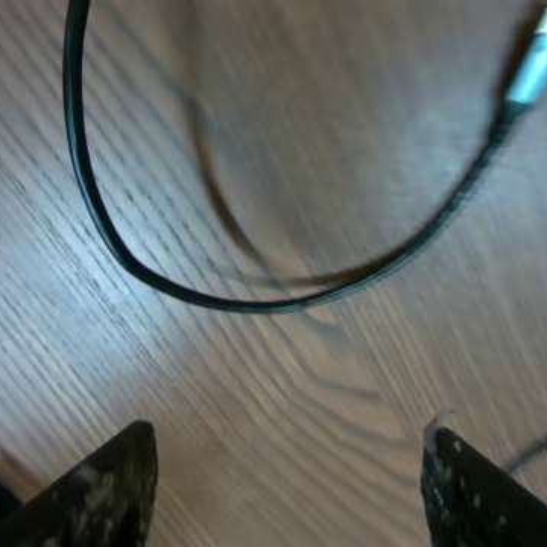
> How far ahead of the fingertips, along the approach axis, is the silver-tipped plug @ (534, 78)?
9.3 centimetres
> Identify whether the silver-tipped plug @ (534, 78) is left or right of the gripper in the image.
Right
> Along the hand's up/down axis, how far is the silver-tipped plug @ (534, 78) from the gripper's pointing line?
Up by 6.0 centimetres
